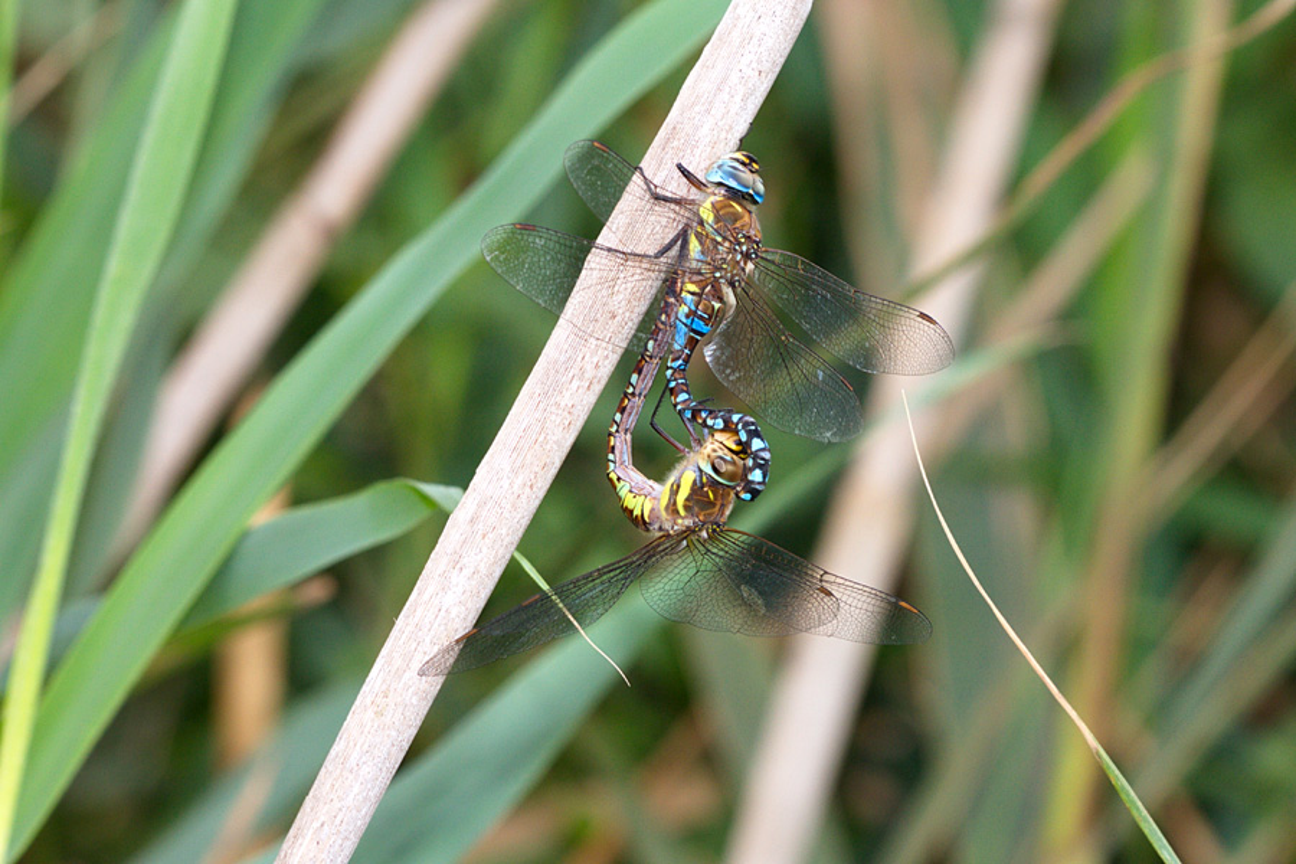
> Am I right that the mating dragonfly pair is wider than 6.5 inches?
Nope
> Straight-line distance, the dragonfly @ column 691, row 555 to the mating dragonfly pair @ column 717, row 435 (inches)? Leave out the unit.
0.8
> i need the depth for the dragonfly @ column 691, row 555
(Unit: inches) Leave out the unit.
8.8
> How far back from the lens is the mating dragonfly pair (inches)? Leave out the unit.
8.7
